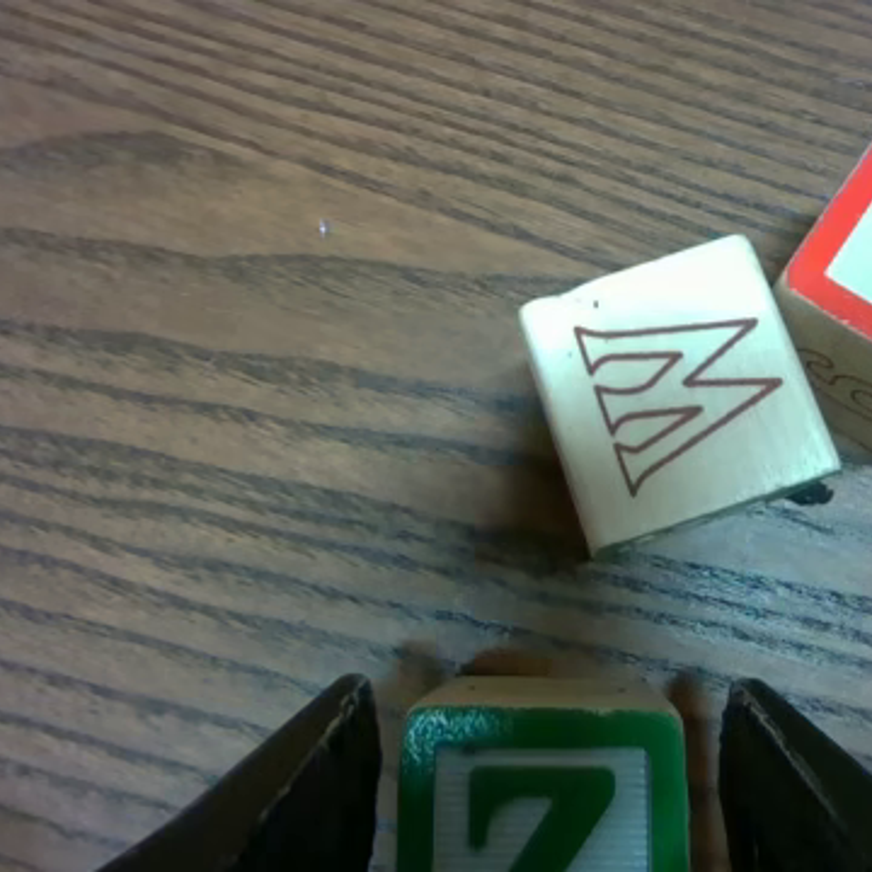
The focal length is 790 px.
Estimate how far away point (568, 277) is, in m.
0.125
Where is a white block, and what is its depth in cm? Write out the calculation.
Position in the image: (689, 432)
Opposite edges: (636, 266), (716, 513)
Apparent size = sqrt((716 - 636)^2 + (513 - 266)^2) = 260 px
Real size: about 3.0 cm
Depth = focal length * real size / apparent size = 790 * 3.0 / 260 = 9.1 cm
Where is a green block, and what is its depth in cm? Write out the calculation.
Position in the image: (543, 759)
Opposite edges: (400, 775), (684, 775)
Apparent size = 684 - 400 = 284 px
Real size: about 2.9 cm
Depth = focal length * real size / apparent size = 790 * 2.9 / 284 = 8.1 cm
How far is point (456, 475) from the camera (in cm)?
11.9
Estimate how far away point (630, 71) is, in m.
0.132
